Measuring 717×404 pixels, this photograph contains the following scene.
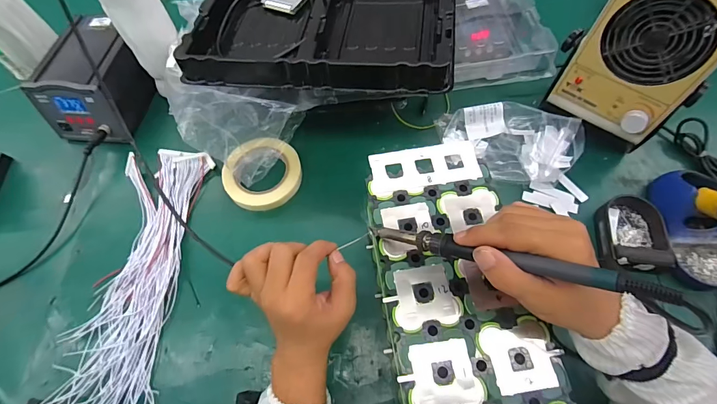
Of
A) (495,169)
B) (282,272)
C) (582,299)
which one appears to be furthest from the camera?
(495,169)

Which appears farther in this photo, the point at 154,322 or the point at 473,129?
the point at 473,129

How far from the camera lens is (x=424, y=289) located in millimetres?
354

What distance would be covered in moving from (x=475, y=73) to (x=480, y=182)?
0.624ft

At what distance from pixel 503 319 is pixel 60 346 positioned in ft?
1.740

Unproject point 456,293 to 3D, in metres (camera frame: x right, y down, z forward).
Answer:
(0.093, 0.086, 0.352)

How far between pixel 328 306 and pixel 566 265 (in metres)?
0.198

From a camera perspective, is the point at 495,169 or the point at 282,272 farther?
the point at 495,169

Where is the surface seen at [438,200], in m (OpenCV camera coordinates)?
(0.087, -0.002, 0.396)

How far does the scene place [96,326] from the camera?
47.8 cm

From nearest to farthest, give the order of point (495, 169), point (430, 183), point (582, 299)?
1. point (582, 299)
2. point (430, 183)
3. point (495, 169)

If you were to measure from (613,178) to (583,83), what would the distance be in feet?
0.506

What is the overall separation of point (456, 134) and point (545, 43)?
17.1 cm

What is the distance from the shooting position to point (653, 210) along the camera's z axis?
50.2cm

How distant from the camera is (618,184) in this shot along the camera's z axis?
54.3cm

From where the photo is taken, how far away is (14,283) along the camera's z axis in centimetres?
52.6

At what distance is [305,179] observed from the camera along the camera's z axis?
0.623m

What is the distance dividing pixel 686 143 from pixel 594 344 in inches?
17.29

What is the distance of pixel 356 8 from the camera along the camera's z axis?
539mm

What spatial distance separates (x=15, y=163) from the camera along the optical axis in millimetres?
613

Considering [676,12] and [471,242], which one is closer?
[471,242]

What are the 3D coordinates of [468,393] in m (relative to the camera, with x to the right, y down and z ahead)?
(0.093, 0.161, 0.315)

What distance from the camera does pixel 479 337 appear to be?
335 mm
